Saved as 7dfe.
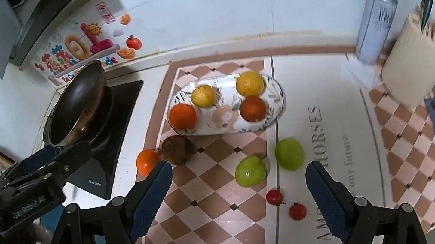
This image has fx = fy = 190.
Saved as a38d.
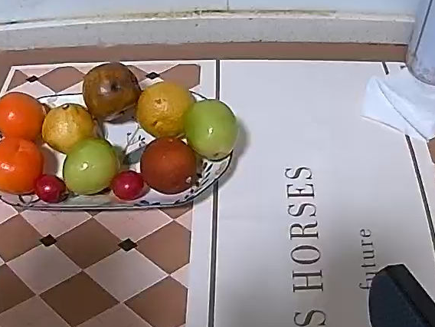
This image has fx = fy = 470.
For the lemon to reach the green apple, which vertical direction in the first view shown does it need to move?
down
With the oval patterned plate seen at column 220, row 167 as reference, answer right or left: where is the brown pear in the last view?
left
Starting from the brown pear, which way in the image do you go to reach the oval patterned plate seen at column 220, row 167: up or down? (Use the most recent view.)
down
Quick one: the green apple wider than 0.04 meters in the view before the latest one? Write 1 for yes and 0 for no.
1
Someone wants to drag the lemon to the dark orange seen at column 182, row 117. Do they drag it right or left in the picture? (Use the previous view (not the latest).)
left
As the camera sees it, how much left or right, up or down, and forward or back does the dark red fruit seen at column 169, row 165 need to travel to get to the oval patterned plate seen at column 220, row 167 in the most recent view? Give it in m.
right 0.051, down 0.004 and forward 0.029
